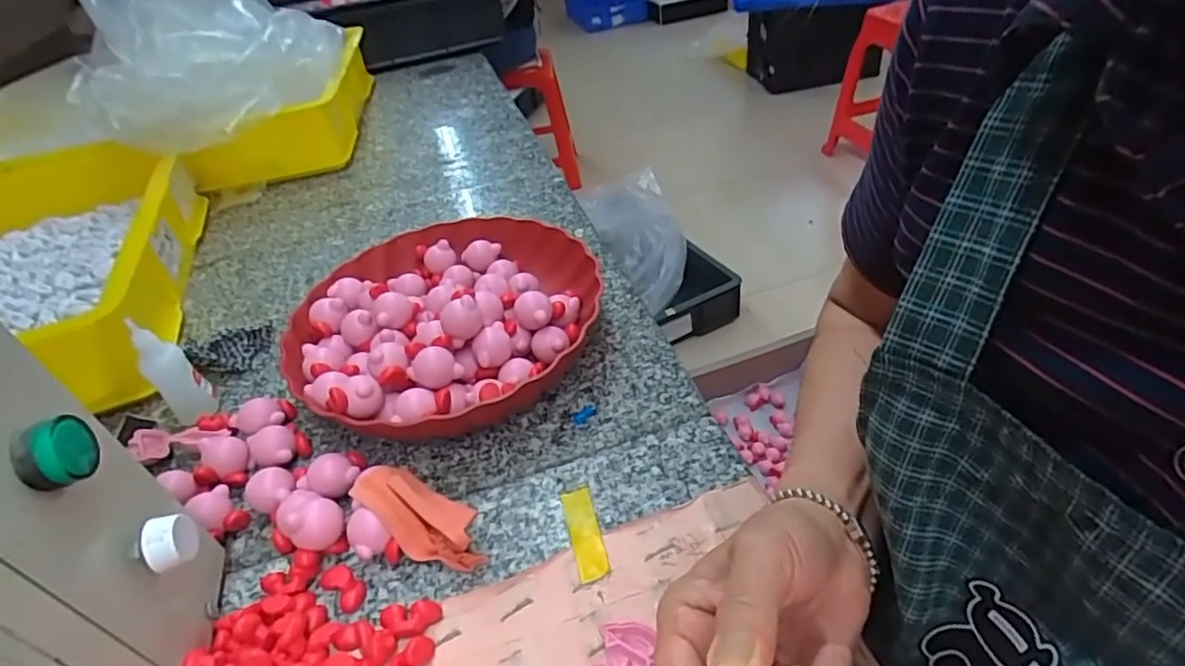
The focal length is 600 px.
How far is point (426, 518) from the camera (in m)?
0.340
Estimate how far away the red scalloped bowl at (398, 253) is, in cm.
47.7
